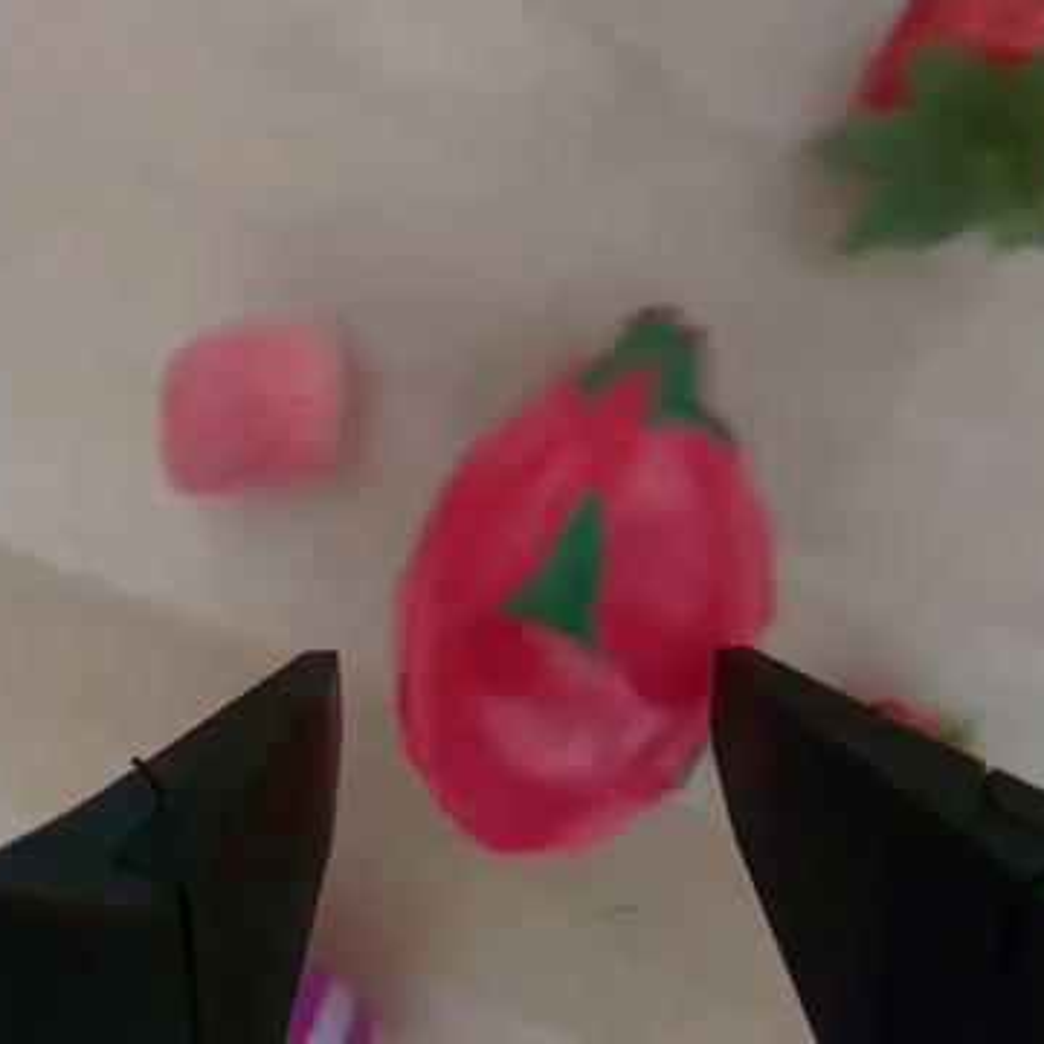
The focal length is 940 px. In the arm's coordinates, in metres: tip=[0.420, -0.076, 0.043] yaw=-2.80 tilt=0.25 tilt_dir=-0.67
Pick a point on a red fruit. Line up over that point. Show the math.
Red fruit: pixel (587, 578)
Spot straight below the gripper: (526, 669)
Gap right in the image ≈ 0.007 m
Gap up in the image ≈ 0.013 m
Image right, in the arm's axes = (cos(yaw), sin(yaw)) = (cos(-2.80), sin(-2.80)) = (-0.942, -0.335)
Image up, in the arm's axes = (-sin(yaw), cos(yaw)) = (0.335, -0.942)
Move = gap right * image right + gap up * image up = 0.007 * (-0.942, -0.335) + 0.013 * (0.335, -0.942) = (-0.002, -0.015) m
New position = tip + move = (0.420, -0.076) + (-0.002, -0.015) = (0.418, -0.091) m
Distance to move = sqrt((-0.002)^2 + (-0.015)^2) = 0.015 m
Already lined up (within 0.02 m)? 0.015 < 0.02, so yes
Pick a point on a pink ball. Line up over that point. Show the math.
Pink ball: pixel (250, 407)
Spot straight below the gripper: (526, 669)
Gap right in the image ≈ -0.041 m
Gap up in the image ≈ 0.031 m
Image right, in the arm's axes = (cos(yaw), sin(yaw)) = (cos(-2.80), sin(-2.80)) = (-0.942, -0.335)
Image up, in the arm's axes = (-sin(yaw), cos(yaw)) = (0.335, -0.942)
Move = gap right * image right + gap up * image up = -0.041 * (-0.942, -0.335) + 0.031 * (0.335, -0.942) = (0.049, -0.015) m
New position = tip + move = (0.420, -0.076) + (0.049, -0.015) = (0.469, -0.091) m
Distance to move = sqrt(0.049^2 + (-0.015)^2) = 0.051 m
Already lined up (within 0.02 m)? 0.051 >= 0.02, so no
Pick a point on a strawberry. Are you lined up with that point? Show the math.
Strawberry: pixel (981, 134)
Spot straight below the gripper: (526, 669)
Gap right in the image ≈ 0.054 m
Gap up in the image ≈ 0.067 m
Image right, in the arm's axes = (cos(yaw), sin(yaw)) = (cos(-2.80), sin(-2.80)) = (-0.942, -0.335)
Image up, in the arm's axes = (-sin(yaw), cos(yaw)) = (0.335, -0.942)
Move = gap right * image right + gap up * image up = 0.054 * (-0.942, -0.335) + 0.067 * (0.335, -0.942) = (-0.028, -0.081) m
New position = tip + move = (0.420, -0.076) + (-0.028, -0.081) = (0.392, -0.157) m
Distance to move = sqrt((-0.028)^2 + (-0.081)^2) = 0.086 m
Lined up (within 0.02 m)? 0.086 >= 0.02, so no
